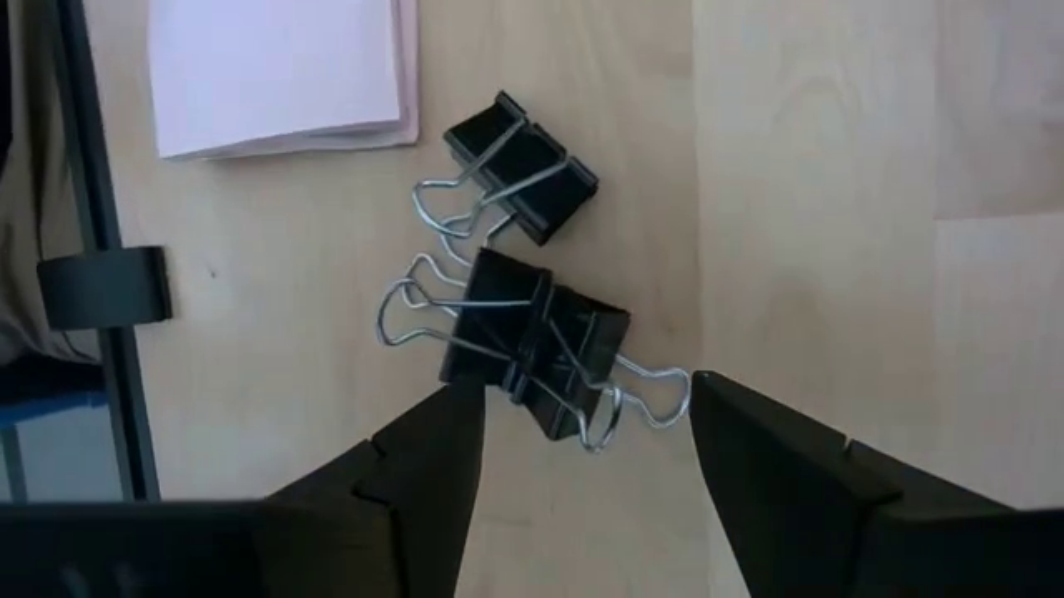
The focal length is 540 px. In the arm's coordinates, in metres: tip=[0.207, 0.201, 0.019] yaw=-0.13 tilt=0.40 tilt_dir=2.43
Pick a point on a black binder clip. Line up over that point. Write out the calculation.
Black binder clip: at (537, 181)
Spot straight below the gripper: (603, 369)
Gap right in the image ≈ -0.016 m
Gap up in the image ≈ 0.043 m
Image right, in the arm's axes = (cos(yaw), sin(yaw)) = (cos(-0.13), sin(-0.13)) = (0.992, -0.130)
Image up, in the arm's axes = (-sin(yaw), cos(yaw)) = (0.130, 0.992)
Move = gap right × image right + gap up × image up = -0.016 × (0.992, -0.130) + 0.043 × (0.130, 0.992) = (-0.010, 0.045) m
Goal = tip + move = (0.207, 0.201) + (-0.010, 0.045) = (0.197, 0.246) m
Length of the move = √((-0.010)² + 0.045²) = 0.046 m
Lined up to begin with (within 0.02 m)? 0.046 ≥ 0.02, so no
